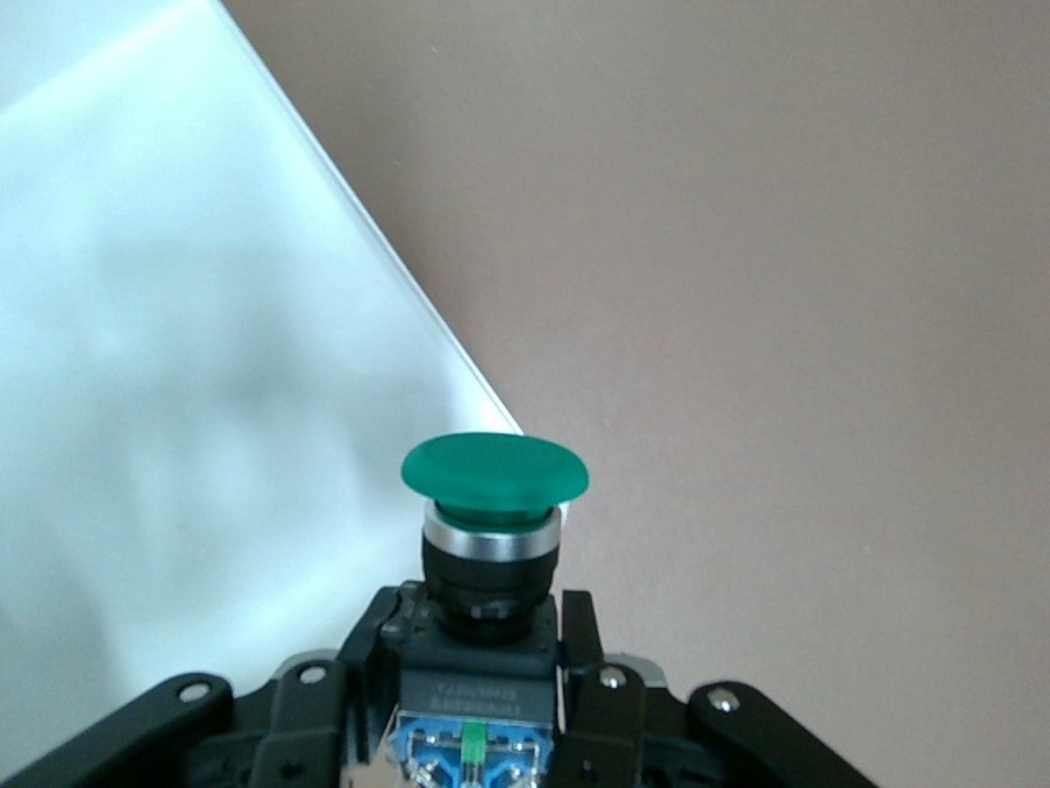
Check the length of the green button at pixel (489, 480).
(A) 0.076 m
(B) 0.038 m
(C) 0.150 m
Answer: (B)
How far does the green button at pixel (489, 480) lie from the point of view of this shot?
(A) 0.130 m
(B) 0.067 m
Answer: (A)
